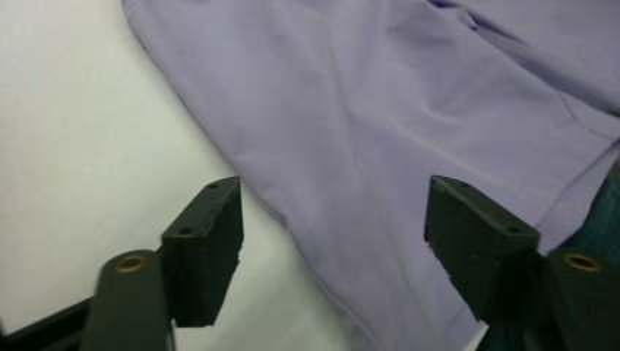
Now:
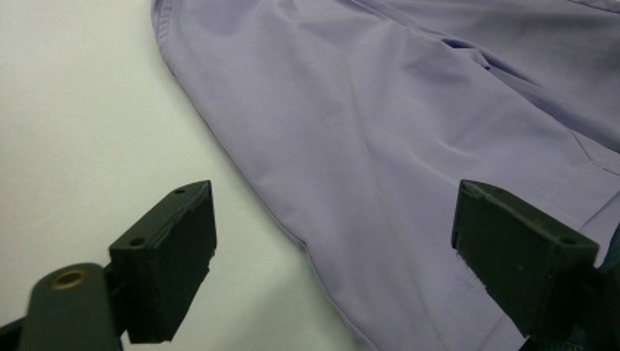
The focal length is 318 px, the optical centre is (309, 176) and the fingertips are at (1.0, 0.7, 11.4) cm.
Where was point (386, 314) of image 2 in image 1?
[366, 284]
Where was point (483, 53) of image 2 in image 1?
[469, 12]
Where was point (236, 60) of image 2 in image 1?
[210, 30]
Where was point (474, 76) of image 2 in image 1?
[460, 38]
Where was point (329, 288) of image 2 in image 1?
[310, 261]
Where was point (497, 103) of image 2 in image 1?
[484, 65]
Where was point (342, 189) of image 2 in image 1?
[323, 162]
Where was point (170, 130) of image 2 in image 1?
[145, 108]
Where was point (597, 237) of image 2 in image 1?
[579, 199]
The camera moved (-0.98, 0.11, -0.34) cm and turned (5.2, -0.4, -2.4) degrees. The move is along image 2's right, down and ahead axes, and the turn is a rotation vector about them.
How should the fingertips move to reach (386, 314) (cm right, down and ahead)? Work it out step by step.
In image 1: (366, 284)
Lens distortion: small
With the camera's turn undone = (366, 284) rotated by (-5.2, 0.4, 2.4) degrees = (365, 320)
Disparity in x = 365 − 386 = -21 px
Pixels from centre = 365 − 309 = 56 px
Depth = (focal length × move right − pixels from centre × move ahead) ÷ disparity = (318 × (-0.98) − 56 × (-0.34)) ÷ (-21) = (-311.64 − (-19.04)) ÷ (-21) = -292.6 ÷ (-21) = 13.9 cm
Right of the camera = (x − centre x) × depth ÷ focal length = (386 − 309) × 13.9 ÷ 318 = 3.4 cm
Down from the camera = (y − centre y) × depth ÷ focal length = (314 − 176) × 13.9 ÷ 318 = 6.0 cm
From the fingertips = (right, down, depth) − fingertips = (3.4, 6.0, 13.9) − (1.0, 0.7, 11.4) = (2.4, 5.3, 2.5) cm
Between the fingers? no
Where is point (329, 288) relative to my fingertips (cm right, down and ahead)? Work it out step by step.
In image 1: (310, 261)
Lens distortion: small
With the camera's turn undone = (310, 261) rotated by (-5.2, 0.4, 2.4) degrees = (308, 293)
Disparity in x = 308 − 329 = -21 px
Pixels from centre = 308 − 309 = -1 px
Depth = (focal length × move right − pixels from centre × move ahead) ÷ disparity = (318 × (-0.98) − (-1) × (-0.34)) ÷ (-21) = (-311.64 − 0.34) ÷ (-21) = -311.98 ÷ (-21) = 14.9 cm
Right of the camera = (x − centre x) × depth ÷ focal length = (329 − 309) × 14.9 ÷ 318 = 0.9 cm
Down from the camera = (y − centre y) × depth ÷ focal length = (288 − 176) × 14.9 ÷ 318 = 5.2 cm
From the fingertips = (right, down, depth) − fingertips = (0.9, 5.2, 14.9) − (1.0, 0.7, 11.4) = (-0.1, 4.5, 3.5) cm
Between the fingers? no
